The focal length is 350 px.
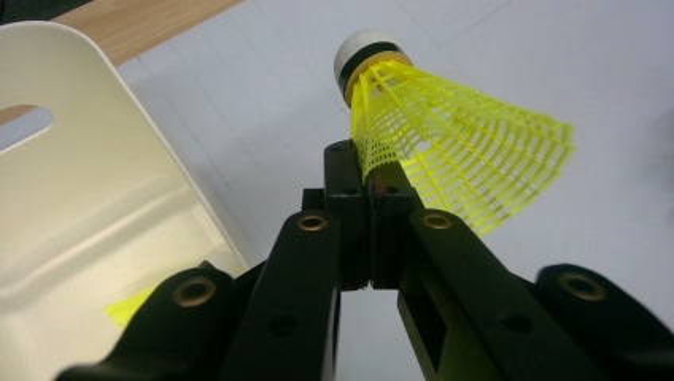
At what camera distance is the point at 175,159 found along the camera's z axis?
5.31 inches

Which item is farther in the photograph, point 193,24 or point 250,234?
point 193,24

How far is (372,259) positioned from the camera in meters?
0.090

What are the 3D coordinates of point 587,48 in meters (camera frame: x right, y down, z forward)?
(0.256, -0.146, 0.350)

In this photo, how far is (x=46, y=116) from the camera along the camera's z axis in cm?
28.8

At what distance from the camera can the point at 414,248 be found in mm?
76

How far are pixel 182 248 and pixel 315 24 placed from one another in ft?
0.787

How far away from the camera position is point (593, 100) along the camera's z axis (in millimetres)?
332

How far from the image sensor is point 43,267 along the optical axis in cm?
25.3

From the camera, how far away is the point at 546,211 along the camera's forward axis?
11.70 inches

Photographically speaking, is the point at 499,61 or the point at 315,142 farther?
the point at 499,61

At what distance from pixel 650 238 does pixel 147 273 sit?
1.364ft

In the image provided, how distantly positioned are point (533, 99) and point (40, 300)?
44.2cm

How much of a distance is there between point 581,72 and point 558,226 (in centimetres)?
16.5

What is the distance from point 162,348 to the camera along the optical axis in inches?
1.98

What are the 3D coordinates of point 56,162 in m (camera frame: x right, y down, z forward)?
(-0.178, -0.018, 0.216)

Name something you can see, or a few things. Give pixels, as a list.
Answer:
- shuttlecock (444, 150)

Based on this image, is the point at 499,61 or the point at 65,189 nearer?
the point at 65,189
